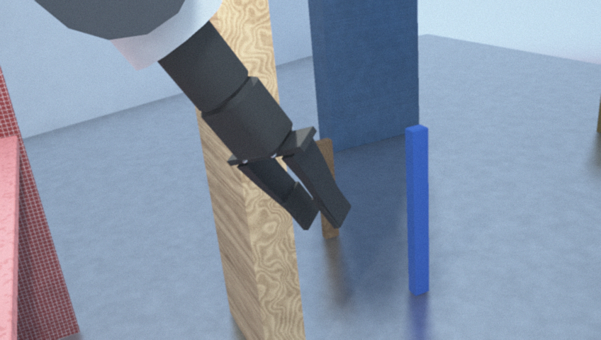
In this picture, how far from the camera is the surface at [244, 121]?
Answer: The estimated depth of the surface at [244, 121] from the camera is 41.4 cm.
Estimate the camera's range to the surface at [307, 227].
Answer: In camera coordinates, the surface at [307, 227] has a depth of 49.7 cm.
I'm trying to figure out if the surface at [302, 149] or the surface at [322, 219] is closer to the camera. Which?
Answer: Depth-wise, of the surface at [302, 149] and the surface at [322, 219], the nearer is the surface at [302, 149].
